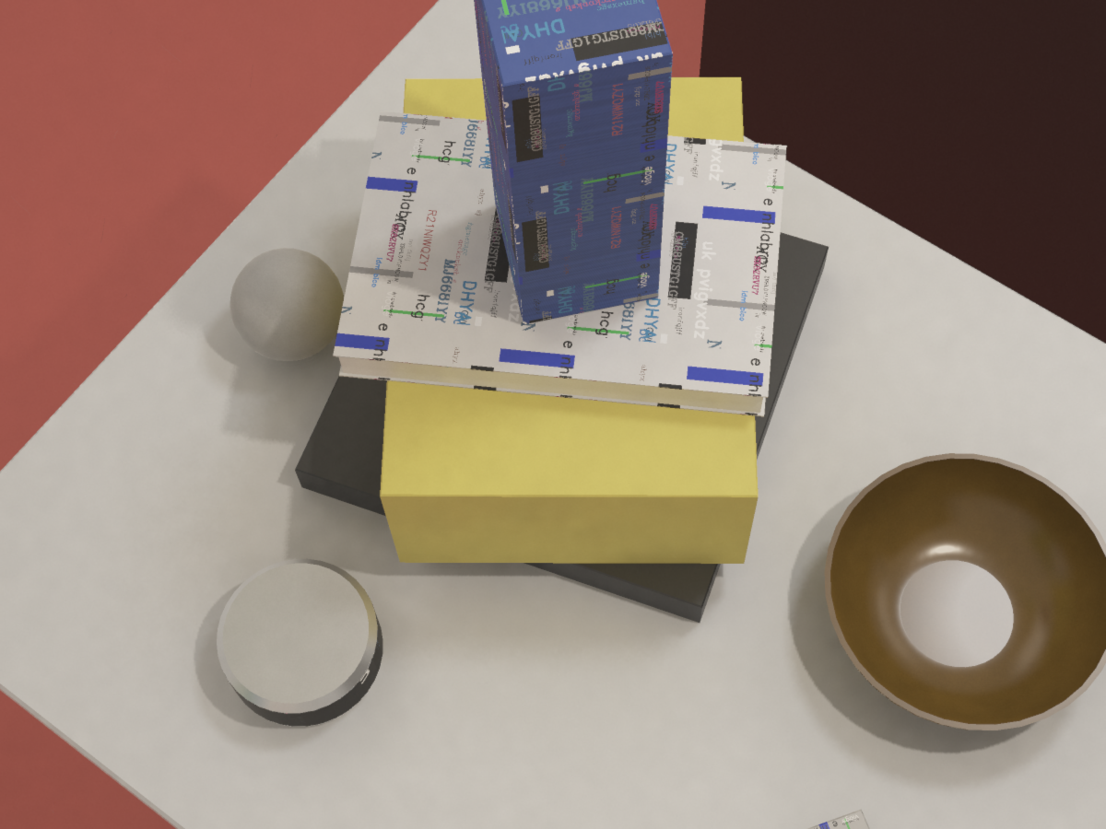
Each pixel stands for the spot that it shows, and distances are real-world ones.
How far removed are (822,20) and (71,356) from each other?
0.924 metres

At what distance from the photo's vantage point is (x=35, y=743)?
5.726 feet

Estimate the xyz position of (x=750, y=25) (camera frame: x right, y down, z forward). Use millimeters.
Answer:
(180, -355, 1581)

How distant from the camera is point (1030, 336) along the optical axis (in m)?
1.012

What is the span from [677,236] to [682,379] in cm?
8.1

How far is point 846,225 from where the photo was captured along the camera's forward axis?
3.436 ft

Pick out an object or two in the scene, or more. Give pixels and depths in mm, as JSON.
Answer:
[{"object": "ball", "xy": [287, 304], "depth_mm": 964}, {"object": "book", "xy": [466, 304], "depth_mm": 867}]

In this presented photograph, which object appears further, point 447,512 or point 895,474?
point 895,474

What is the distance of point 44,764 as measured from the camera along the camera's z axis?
5.696 ft

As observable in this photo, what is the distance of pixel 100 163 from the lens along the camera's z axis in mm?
2042

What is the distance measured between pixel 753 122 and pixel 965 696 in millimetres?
904

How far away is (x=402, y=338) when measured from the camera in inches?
33.83

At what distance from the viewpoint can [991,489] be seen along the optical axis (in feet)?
3.090

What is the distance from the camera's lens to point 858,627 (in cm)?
92.2

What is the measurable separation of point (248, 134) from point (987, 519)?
1.317 m

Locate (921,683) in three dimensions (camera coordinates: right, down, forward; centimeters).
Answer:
(19.5, 14.3, 91.6)

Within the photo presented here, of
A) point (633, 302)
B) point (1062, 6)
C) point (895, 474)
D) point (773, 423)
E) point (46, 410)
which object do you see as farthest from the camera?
point (46, 410)

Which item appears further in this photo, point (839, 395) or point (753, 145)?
point (839, 395)
